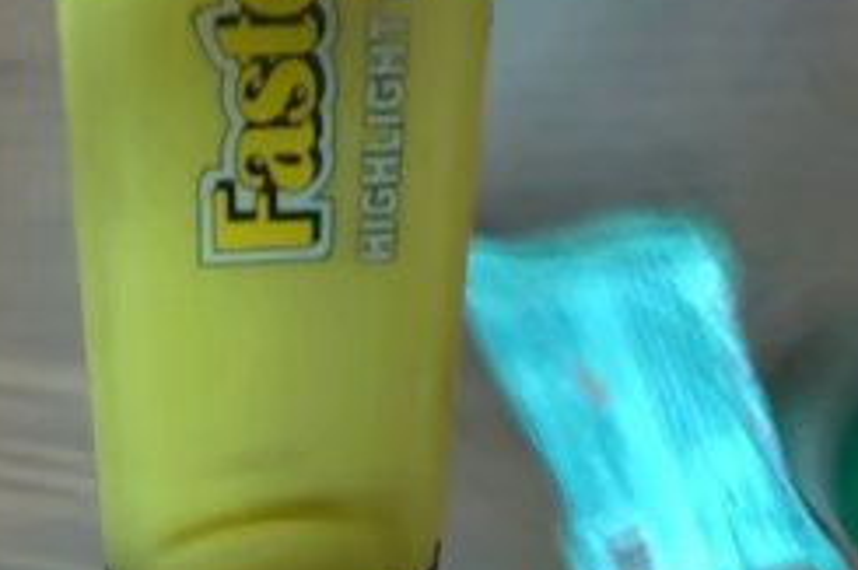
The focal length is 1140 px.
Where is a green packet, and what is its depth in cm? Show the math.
Location: (604, 298)
Endpoints: (543, 456), (754, 380)
Size in pixels = sqrt((754 - 543)**2 + (456 - 380)**2) = 224 px
Actual size ~ 6.1 cm
Depth = focal length * actual size / size in pixels = 1140 * 6.1 / 224 = 31.0 cm
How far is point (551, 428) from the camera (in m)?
0.32
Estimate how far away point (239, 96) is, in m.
0.07
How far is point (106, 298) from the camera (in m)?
0.07
